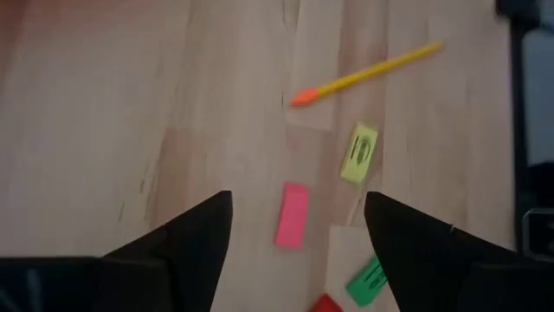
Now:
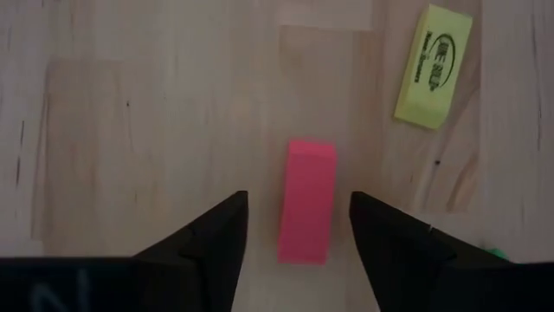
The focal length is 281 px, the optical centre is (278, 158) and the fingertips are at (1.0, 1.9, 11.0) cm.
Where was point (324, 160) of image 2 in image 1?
[304, 195]
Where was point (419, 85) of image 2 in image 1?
[352, 160]
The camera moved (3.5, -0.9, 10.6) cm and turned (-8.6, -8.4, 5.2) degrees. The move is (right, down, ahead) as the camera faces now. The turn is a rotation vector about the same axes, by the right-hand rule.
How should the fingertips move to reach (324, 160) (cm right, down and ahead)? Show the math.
Match in image 1: (304, 195)
Lens distortion: small
Without the rotation = (304, 195) rotated by (8.6, 8.4, -5.2) degrees = (347, 149)
Shift in x = 347 - 324 = 23 px
Pixels from centre = 347 - 278 = 69 px
Depth = (focal length * move right - pixels from centre * move ahead) / shift = (281 * 3.5 - 69 * 10.6) / 23 = (983.5 - 731.4) / 23 = 252.1 / 23 = 11.0 cm
Right of the camera = (x - centre x) * depth / focal length = (324 - 278) * 11.0 / 281 = 1.8 cm
Down from the camera = (y - centre y) * depth / focal length = (160 - 158) * 11.0 / 281 = 0.1 cm
Offset = (right, down, depth) - fingertips = (1.8, 0.1, 11.0) - (1.0, 1.9, 11.0) = (0.8, -1.8, 0.0) cm
Would the fingertips close on that exact spot? maybe
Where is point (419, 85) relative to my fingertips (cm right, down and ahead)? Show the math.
Match in image 1: (352, 160)
Lens distortion: small
Without the rotation = (352, 160) rotated by (8.6, 8.4, -5.2) degrees = (397, 107)
Shift in x = 397 - 419 = -22 px
Pixels from centre = 397 - 278 = 119 px
Depth = (focal length * move right - pixels from centre * move ahead) / shift = (281 * 3.5 - 119 * 10.6) / (-22) = (983.5 - 1261.4) / (-22) = -277.9 / (-22) = 12.6 cm
Right of the camera = (x - centre x) * depth / focal length = (419 - 278) * 12.6 / 281 = 6.3 cm
Down from the camera = (y - centre y) * depth / focal length = (85 - 158) * 12.6 / 281 = -3.3 cm
Offset = (right, down, depth) - fingertips = (6.3, -3.3, 12.6) - (1.0, 1.9, 11.0) = (5.3, -5.2, 1.6) cm
Would the fingertips close on that exact spot? no
